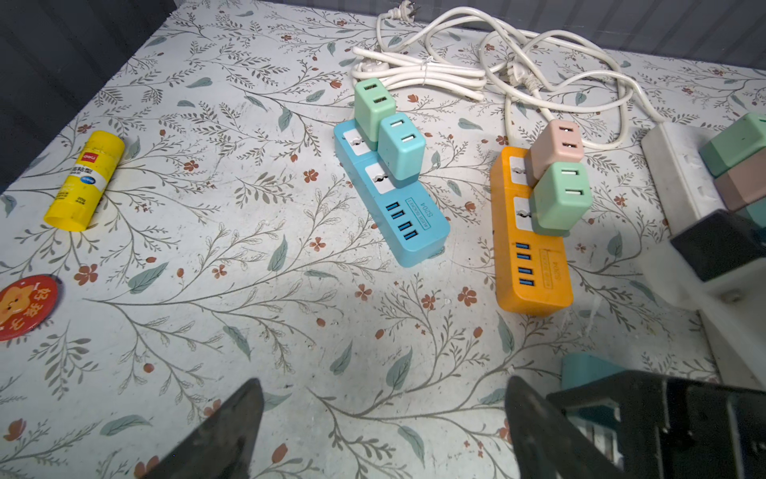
### If the box drawn around the orange power strip near (533, 290) is expanded until it covers the teal plug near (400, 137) too, which vertical edge of the box stays where it was, the left or right one?
right

### Is it false or true that the orange power strip near (533, 290) lies on the side of the teal plug opposite the left?
true

